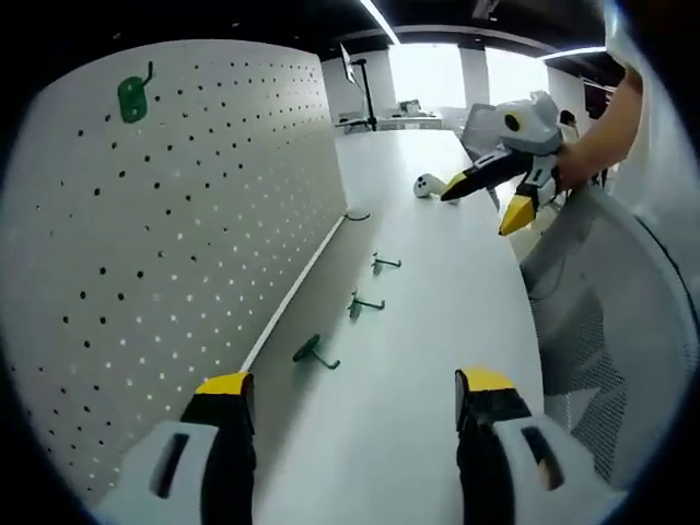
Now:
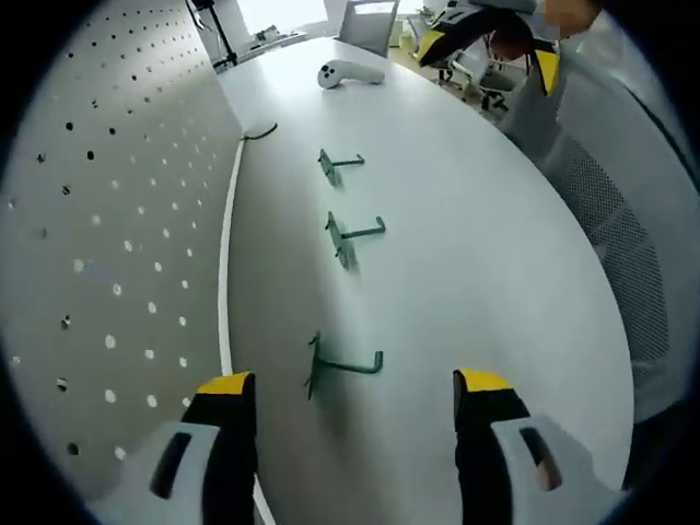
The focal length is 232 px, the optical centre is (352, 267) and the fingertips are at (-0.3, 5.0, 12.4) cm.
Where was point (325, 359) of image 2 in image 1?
[314, 350]
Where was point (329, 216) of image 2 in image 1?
[356, 289]
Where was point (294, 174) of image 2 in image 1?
[357, 258]
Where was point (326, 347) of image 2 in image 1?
[318, 345]
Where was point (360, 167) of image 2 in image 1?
[395, 269]
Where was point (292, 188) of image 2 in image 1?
[350, 267]
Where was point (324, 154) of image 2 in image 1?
[377, 252]
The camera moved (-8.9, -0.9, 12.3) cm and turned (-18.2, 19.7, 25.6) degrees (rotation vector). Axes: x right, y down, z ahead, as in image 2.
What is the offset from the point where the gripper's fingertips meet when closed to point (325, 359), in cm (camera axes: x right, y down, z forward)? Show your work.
Same point in image 1: (314, 350)
Lens distortion: small
Without the rotation = (314, 350) rotated by (18.2, -19.7, -25.6) degrees = (258, 305)
Shift in x = 258 - 325 = -67 px
Pixels from centre = 258 - 352 = -94 px
Depth = (focal length * move right - pixels from centre * move ahead) / shift = (232 * (-8.9) - (-94) * 12.3) / (-67) = (-2064.8 - (-1156.2)) / (-67) = -908.6 / (-67) = 13.6 cm
Right of the camera: about -1.7 cm
Down from the camera: about 5.8 cm
Offset = (right, down, depth) - fingertips = (-1.7, 5.8, 13.6) - (-0.3, 5.0, 12.4) = (-1.4, 0.8, 1.2) cm
Between the fingers? maybe
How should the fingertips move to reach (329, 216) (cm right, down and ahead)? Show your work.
Same point in image 1: (356, 289)
Lens distortion: small
Without the rotation = (356, 289) rotated by (18.2, -19.7, -25.6) degrees = (268, 230)
Shift in x = 268 - 329 = -61 px
Pixels from centre = 268 - 352 = -84 px
Depth = (focal length * move right - pixels from centre * move ahead) / shift = (232 * (-8.9) - (-84) * 12.3) / (-61) = (-2064.8 - (-1033.2)) / (-61) = -1031.6 / (-61) = 16.9 cm
Right of the camera = (x - centre x) * depth / focal length = (329 - 352) * 16.9 / 232 = -1.7 cm
Down from the camera = (y - centre y) * depth / focal length = (216 - 267) * 16.9 / 232 = -3.7 cm
Offset = (right, down, depth) - fingertips = (-1.7, -3.7, 16.9) - (-0.3, 5.0, 12.4) = (-1.4, -8.7, 4.5) cm
Between the fingers? no
